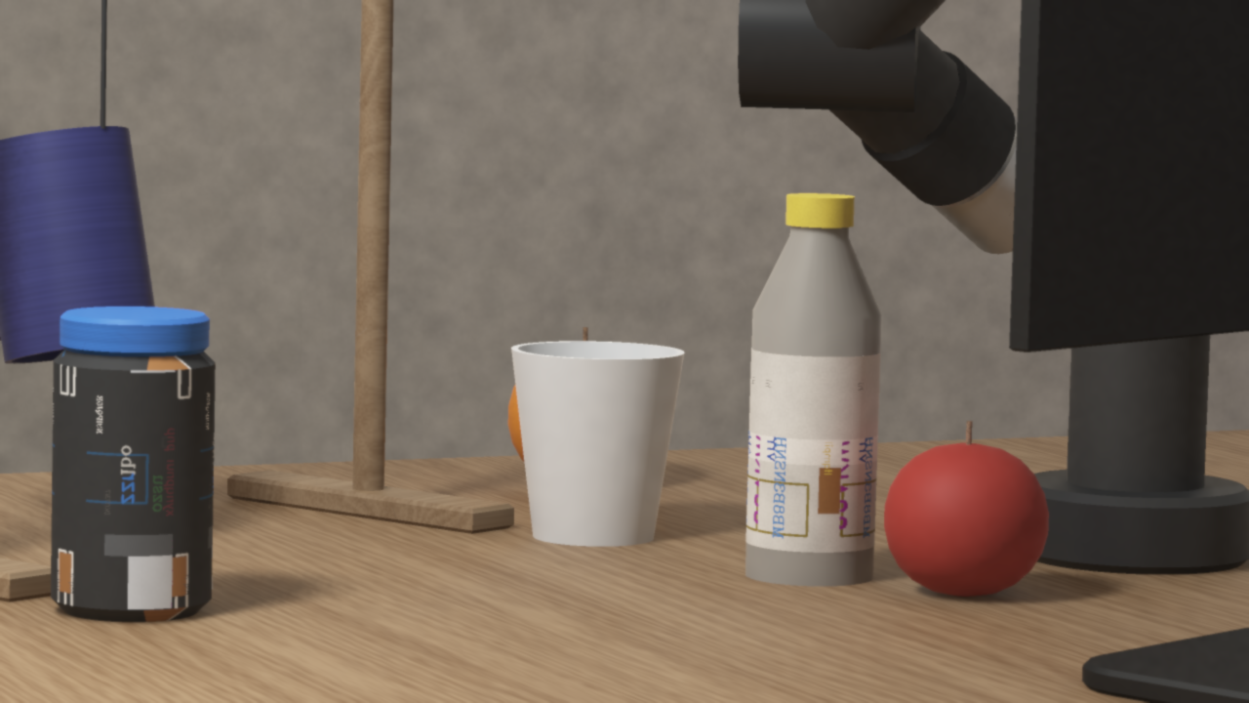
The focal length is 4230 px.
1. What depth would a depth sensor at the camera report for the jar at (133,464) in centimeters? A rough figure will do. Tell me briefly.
170 cm or so.
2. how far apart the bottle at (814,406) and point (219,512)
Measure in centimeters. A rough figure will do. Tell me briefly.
Somewhere around 34 cm.
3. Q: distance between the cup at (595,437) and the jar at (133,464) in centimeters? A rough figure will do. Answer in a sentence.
I get 30 cm.
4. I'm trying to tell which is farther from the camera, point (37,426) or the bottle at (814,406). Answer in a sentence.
Point (37,426) is further.
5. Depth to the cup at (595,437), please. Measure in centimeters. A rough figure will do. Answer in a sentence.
The cup at (595,437) sits about 194 cm away.
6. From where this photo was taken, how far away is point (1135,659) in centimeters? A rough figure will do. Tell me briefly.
163 cm or so.
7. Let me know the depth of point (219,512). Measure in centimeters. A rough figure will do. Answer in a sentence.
It's roughly 203 cm from the lens.
